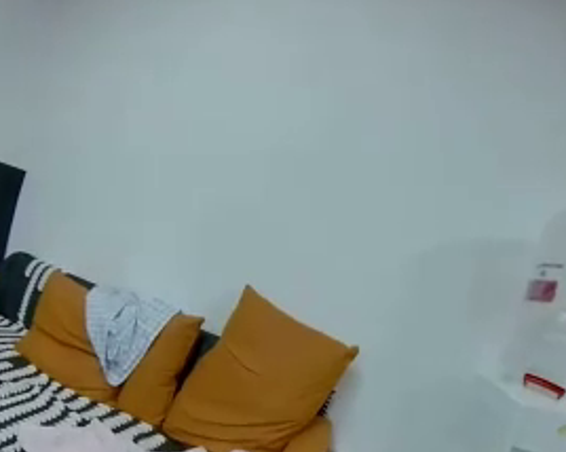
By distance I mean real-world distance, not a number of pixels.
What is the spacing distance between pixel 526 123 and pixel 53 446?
1.59m

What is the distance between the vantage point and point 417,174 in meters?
0.96

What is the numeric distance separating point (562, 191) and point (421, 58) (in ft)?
2.10

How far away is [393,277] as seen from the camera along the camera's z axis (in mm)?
904

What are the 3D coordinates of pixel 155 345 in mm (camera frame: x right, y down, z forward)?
(-376, 326, 849)

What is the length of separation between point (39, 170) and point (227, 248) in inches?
44.68

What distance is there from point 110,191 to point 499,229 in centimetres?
140.3

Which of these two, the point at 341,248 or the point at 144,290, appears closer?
the point at 341,248

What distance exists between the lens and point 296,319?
0.86 m

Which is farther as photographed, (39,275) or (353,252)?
(39,275)

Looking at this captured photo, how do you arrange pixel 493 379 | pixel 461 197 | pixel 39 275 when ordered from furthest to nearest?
pixel 39 275, pixel 461 197, pixel 493 379

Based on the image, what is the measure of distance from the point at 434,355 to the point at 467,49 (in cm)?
105.6

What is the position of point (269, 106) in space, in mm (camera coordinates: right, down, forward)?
(-50, -418, 1147)

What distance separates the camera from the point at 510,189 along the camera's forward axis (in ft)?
2.88

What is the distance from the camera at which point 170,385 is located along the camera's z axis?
82.4 centimetres

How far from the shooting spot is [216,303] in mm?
1033

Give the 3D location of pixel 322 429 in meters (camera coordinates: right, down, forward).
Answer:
(0.101, 0.552, 0.743)

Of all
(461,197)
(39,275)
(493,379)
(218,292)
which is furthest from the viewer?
(39,275)

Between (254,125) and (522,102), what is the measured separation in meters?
0.91

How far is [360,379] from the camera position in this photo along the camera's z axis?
0.86 m

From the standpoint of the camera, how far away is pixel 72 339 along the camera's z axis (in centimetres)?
89.3

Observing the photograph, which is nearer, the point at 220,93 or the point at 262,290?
the point at 262,290

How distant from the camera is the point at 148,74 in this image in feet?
4.42
